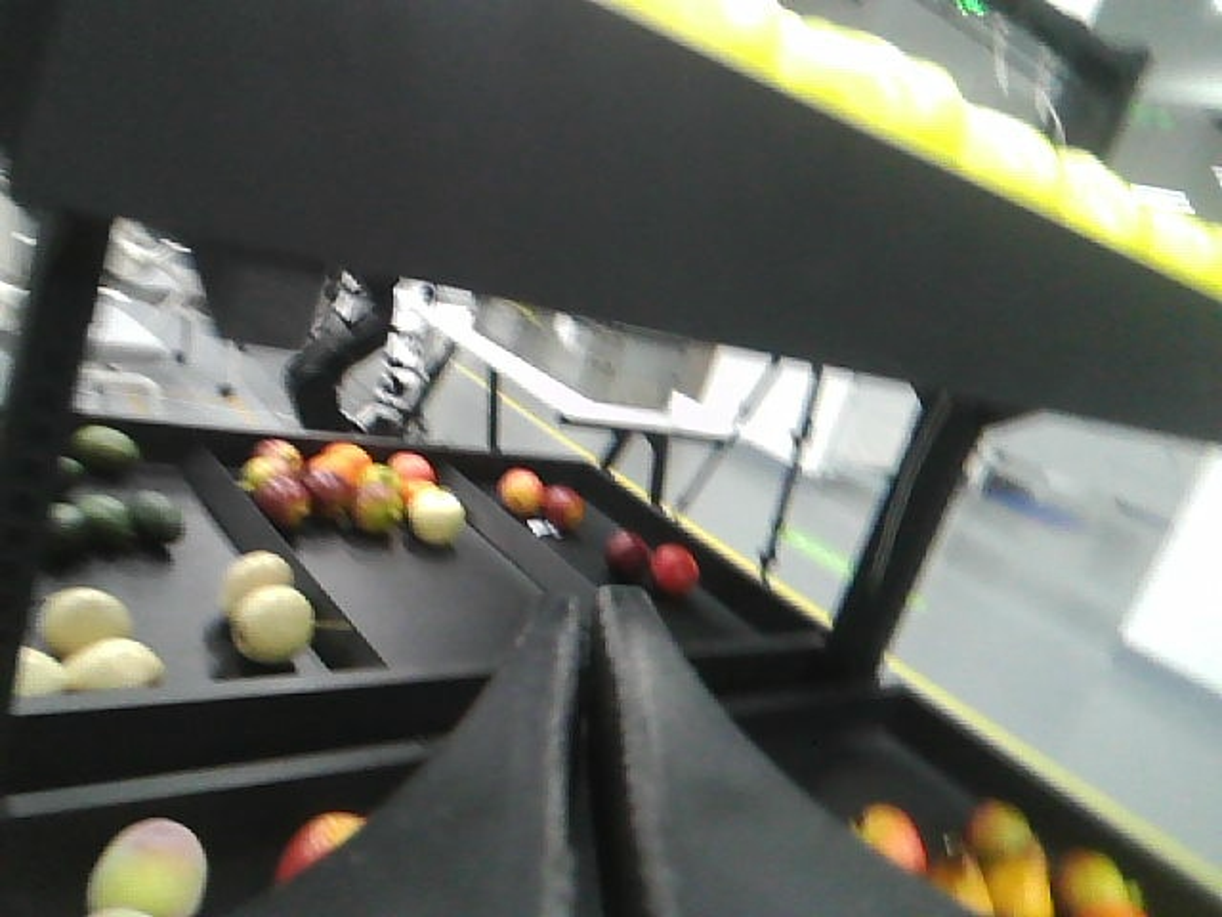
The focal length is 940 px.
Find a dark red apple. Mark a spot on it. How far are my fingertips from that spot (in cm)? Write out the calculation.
Where the fingertips would meet: pixel (591, 655), depth ≈ 12.0 cm
Dark red apple: pixel (329, 488), depth ≈ 136.6 cm
Ahead = object depth - fingertip depth = 136.6 - 12.0 = 124.6 cm
Right of the fingertips ≈ -37.5 cm
Down from the fingertips ≈ 6.8 cm
Total distance = √(ahead² + right² + down²) = √(124.6² + (-37.5)² + 6.8²) = 130.3 cm
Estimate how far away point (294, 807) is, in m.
0.774
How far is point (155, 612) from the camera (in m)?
1.036
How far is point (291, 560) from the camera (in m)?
1.154
